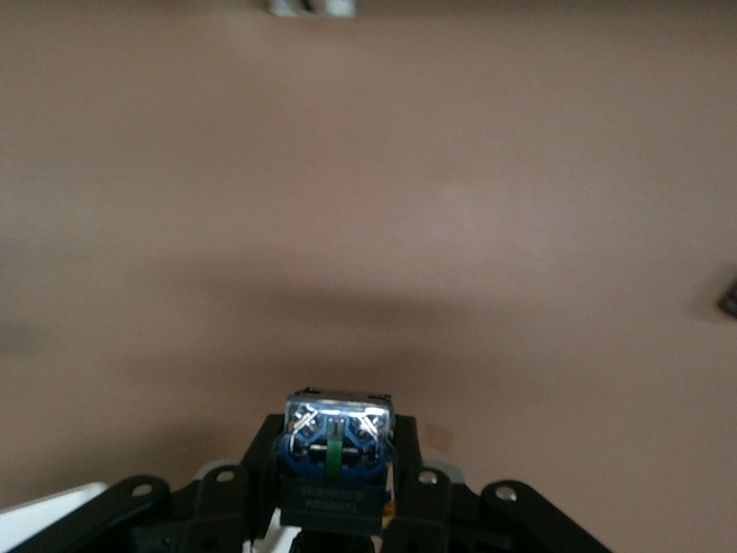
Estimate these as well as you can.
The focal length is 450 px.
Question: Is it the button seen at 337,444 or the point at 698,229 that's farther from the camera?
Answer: the point at 698,229

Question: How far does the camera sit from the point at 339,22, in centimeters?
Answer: 43.8 cm

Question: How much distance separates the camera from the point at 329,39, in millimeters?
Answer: 440 mm

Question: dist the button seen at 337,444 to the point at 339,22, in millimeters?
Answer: 427 mm

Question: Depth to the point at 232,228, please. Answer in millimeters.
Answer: 464 mm

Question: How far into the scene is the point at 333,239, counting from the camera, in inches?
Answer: 17.8 in

